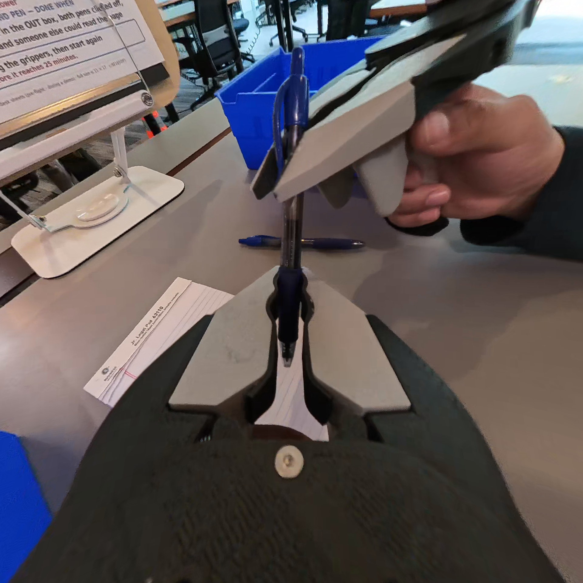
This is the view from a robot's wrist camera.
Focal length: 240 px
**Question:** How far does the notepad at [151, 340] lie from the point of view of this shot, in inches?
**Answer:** Roughly 9.0 in

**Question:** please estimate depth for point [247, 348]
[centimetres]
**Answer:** Roughly 8.1 cm

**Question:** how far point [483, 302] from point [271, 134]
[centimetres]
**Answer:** Roughly 31.3 cm

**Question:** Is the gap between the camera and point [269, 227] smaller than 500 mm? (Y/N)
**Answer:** Y

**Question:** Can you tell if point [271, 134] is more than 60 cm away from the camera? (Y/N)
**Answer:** N

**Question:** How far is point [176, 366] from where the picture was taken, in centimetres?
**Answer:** Roughly 7.4 cm

